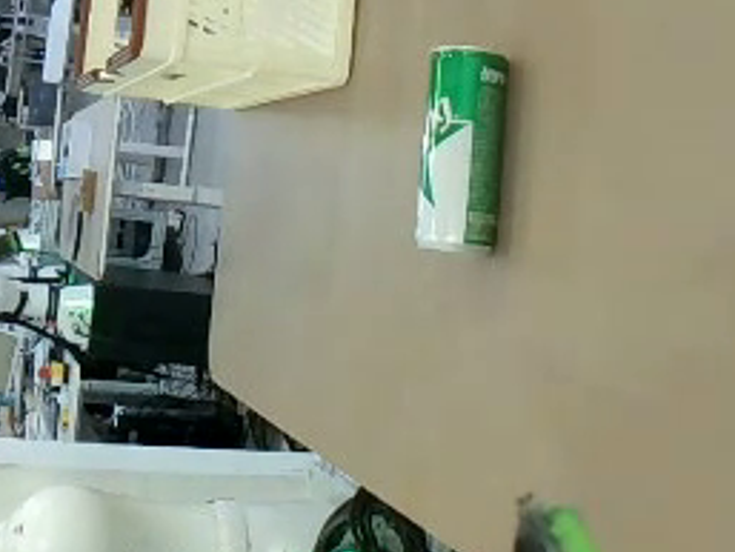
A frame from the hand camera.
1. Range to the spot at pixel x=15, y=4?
about 532.4 cm
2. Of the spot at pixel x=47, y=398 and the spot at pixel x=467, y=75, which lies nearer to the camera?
the spot at pixel x=467, y=75
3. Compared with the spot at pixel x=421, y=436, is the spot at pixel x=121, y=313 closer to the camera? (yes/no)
no
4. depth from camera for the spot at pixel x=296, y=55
about 91.6 cm
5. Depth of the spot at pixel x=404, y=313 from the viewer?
about 80.1 cm
